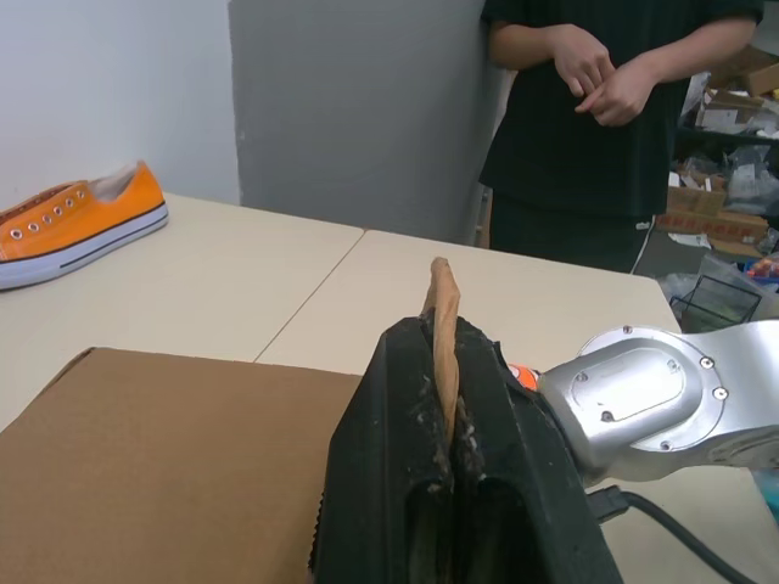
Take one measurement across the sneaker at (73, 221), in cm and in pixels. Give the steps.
Physical size ≈ 8.7 cm
Endpoints: (60, 186), (89, 261)
Apparent size = √((89 - 60)² + (261 - 186)²) = 80 px
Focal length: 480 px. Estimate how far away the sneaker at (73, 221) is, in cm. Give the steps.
Depth = focal length · physical size / apparent size = 480 · 8.7 / 80 = 52.2 cm
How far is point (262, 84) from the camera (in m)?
0.891
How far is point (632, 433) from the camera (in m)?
0.191
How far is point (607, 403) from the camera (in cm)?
19.6
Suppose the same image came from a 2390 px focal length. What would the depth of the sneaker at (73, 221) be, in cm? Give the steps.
Depth = focal length · physical size / apparent size = 2390 · 8.7 / 80 = 259.9 cm
